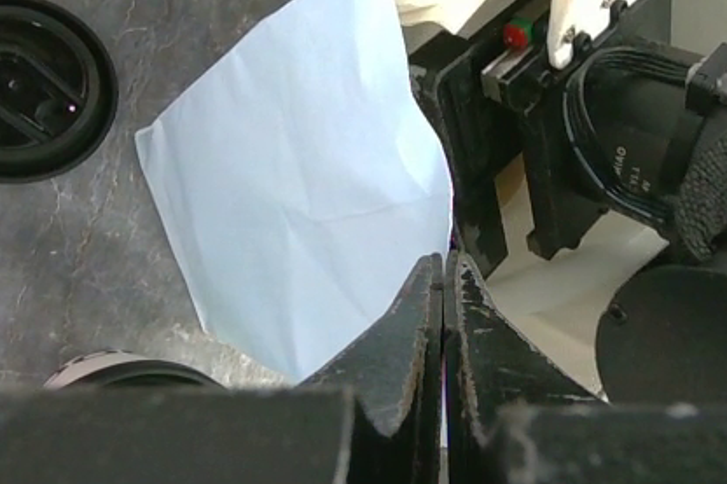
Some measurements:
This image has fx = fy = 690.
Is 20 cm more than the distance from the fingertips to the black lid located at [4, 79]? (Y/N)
N

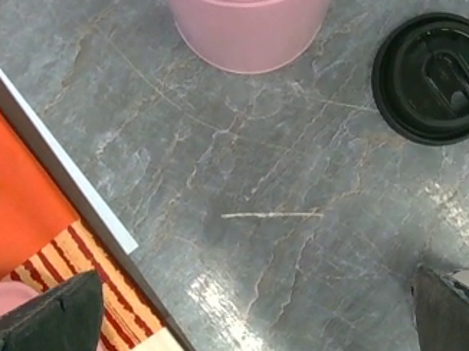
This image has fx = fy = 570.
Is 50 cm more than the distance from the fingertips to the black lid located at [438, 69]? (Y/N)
Y

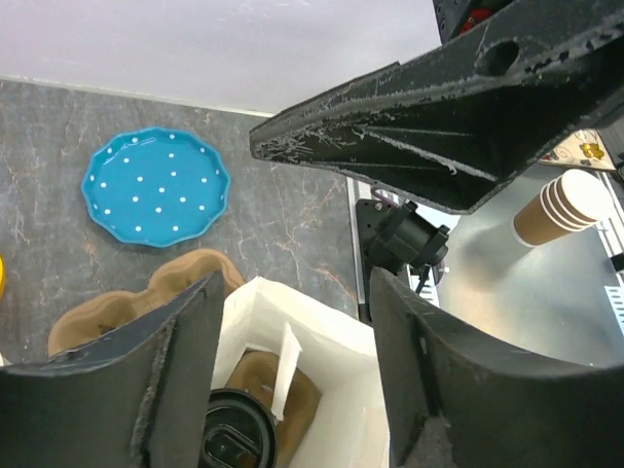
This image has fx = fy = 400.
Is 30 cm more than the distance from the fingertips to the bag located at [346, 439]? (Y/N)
Y

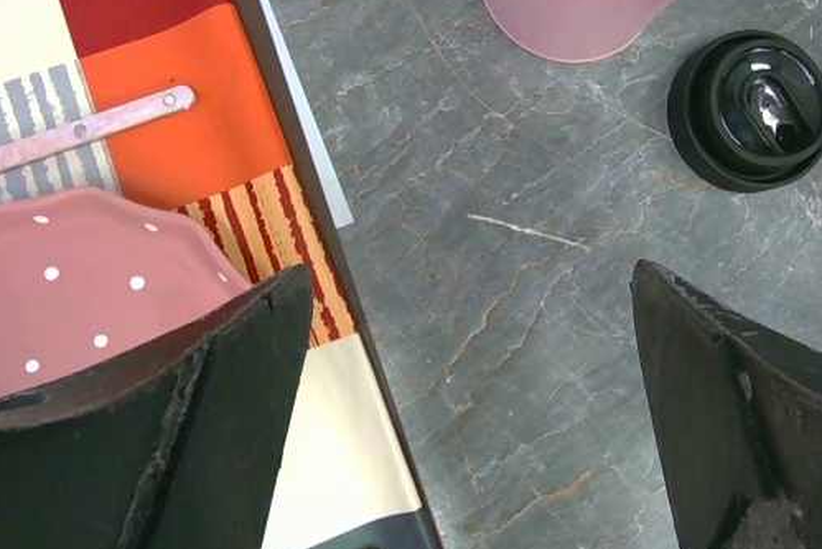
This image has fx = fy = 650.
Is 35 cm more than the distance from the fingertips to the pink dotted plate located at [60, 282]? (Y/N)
Y

